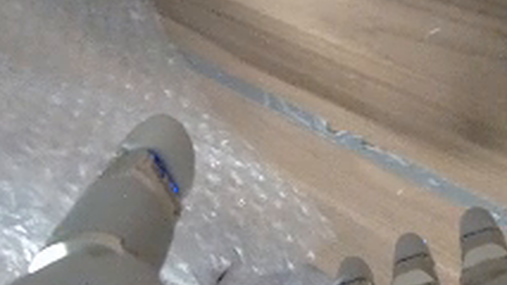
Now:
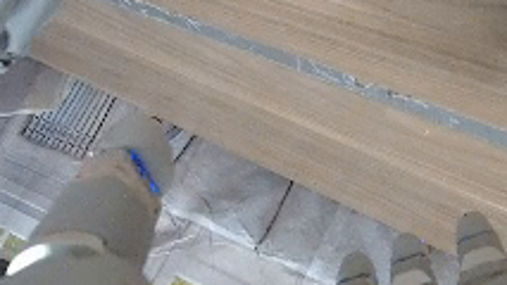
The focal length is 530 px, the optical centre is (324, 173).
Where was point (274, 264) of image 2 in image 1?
out of view
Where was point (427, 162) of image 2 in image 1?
[397, 225]
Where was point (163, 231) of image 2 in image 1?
hidden
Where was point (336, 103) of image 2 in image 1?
[304, 148]
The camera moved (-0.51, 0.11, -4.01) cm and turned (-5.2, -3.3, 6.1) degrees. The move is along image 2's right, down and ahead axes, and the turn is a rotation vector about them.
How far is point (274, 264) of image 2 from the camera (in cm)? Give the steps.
In image 1: out of view, so can't triangulate
Estimated depth ≈ 59.6 cm
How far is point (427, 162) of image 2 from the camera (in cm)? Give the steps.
In image 1: (397, 225)
Lens distortion: small
Corrected for the turn = (397, 225) rotated by (5.2, 3.3, -6.1) degrees = (431, 167)
Parallax in y = 167 - 162 = 5 px, too small to triangulate
Estimated depth ≈ 39.9 cm
